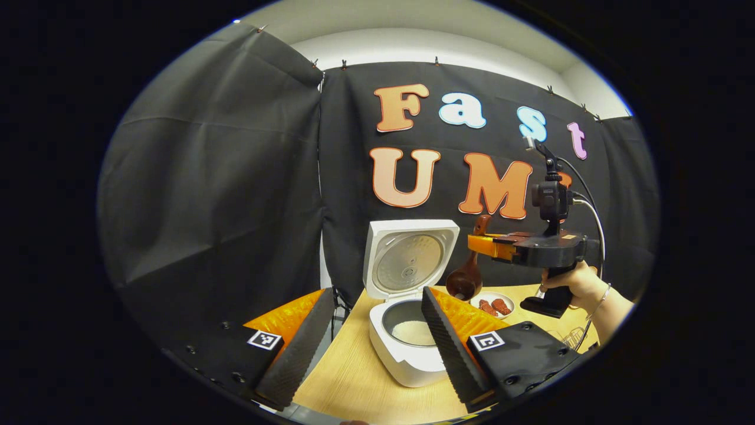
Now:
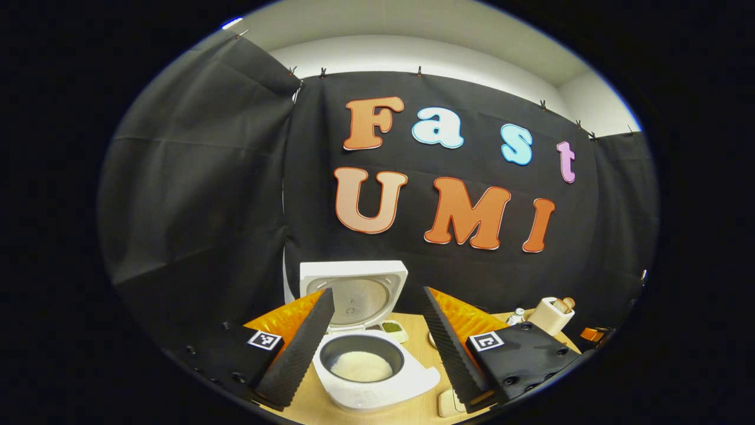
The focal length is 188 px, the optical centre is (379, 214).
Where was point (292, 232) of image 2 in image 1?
[329, 213]
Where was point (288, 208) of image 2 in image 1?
[325, 190]
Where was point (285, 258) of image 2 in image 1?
[322, 238]
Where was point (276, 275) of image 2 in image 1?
[314, 256]
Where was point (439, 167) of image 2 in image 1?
[466, 145]
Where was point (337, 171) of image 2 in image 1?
[373, 151]
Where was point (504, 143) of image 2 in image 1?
[521, 123]
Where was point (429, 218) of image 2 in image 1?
[462, 190]
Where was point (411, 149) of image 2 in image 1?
[440, 129]
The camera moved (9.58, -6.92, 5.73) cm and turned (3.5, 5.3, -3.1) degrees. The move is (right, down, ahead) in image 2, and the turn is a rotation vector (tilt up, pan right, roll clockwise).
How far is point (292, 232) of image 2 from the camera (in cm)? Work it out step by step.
Same point in image 1: (329, 213)
Lens distortion: too large to triangulate
Depth by eye ≈ 88.4 cm
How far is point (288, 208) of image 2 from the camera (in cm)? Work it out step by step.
Same point in image 1: (325, 190)
Lens distortion: too large to triangulate
Depth by eye ≈ 86.6 cm
